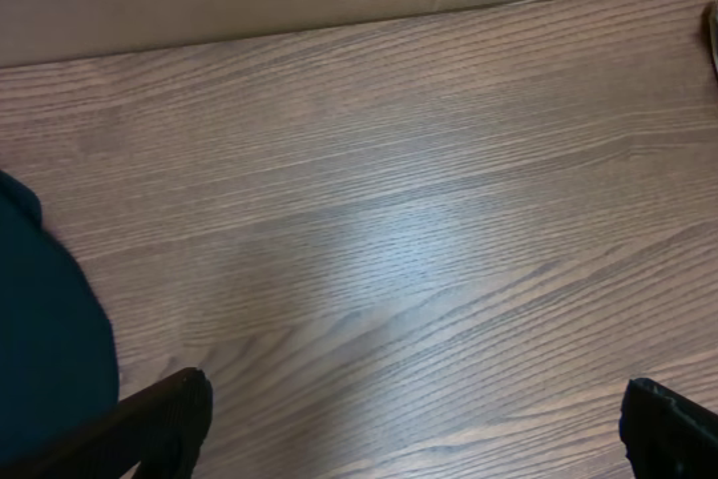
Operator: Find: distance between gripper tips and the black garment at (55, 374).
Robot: 0.351 m.
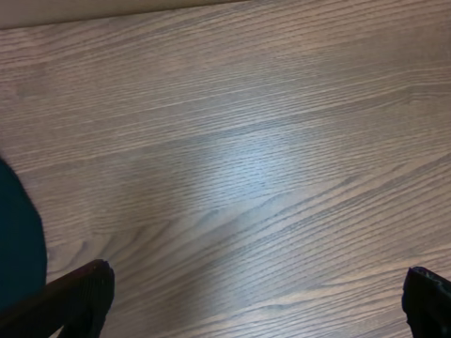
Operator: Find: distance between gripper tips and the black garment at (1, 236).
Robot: 0.348 m.
